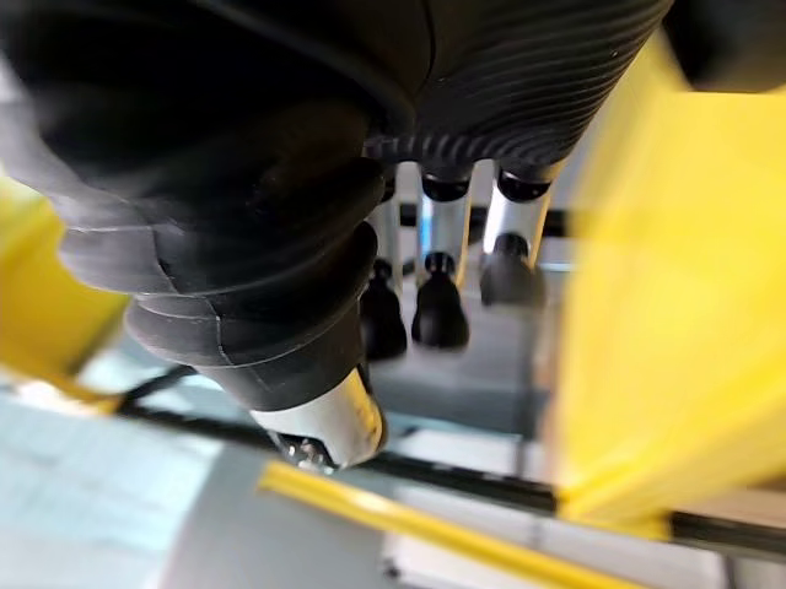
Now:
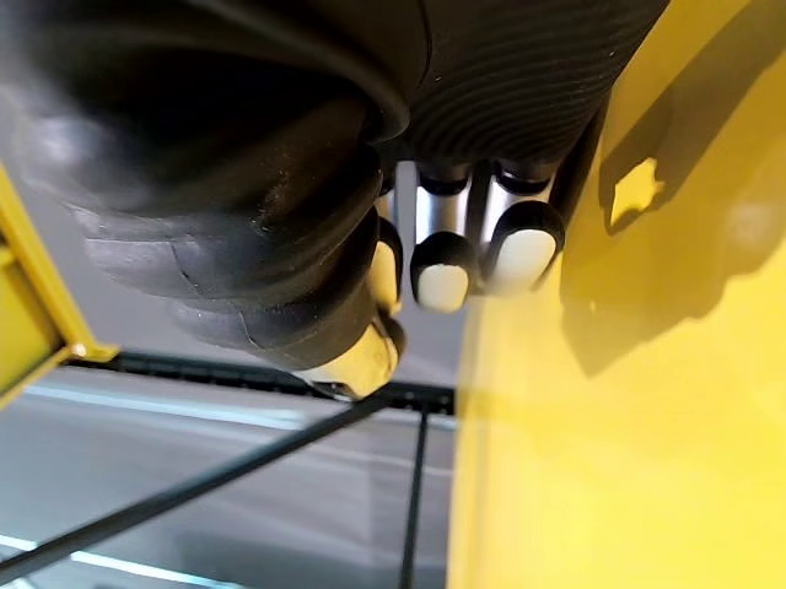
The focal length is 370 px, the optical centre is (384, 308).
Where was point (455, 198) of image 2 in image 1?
moved
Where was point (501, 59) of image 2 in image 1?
on the gripper
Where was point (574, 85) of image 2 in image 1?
on the gripper
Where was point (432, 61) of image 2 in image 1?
on the gripper
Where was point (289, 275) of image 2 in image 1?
on the gripper
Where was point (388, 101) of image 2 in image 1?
on the gripper
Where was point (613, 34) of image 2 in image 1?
on the gripper
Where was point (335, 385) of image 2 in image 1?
on the gripper
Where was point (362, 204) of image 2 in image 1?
on the gripper
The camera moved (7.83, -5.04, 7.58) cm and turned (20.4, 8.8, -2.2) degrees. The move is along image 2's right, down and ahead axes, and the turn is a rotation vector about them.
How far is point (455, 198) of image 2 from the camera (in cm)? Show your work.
Match in image 1: it moved, so can't triangulate
Depth by eye ≈ 12.3 cm
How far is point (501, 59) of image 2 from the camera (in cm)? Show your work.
Match in image 1: it moves with the camera, so can't triangulate
Depth by eye ≈ 6.7 cm
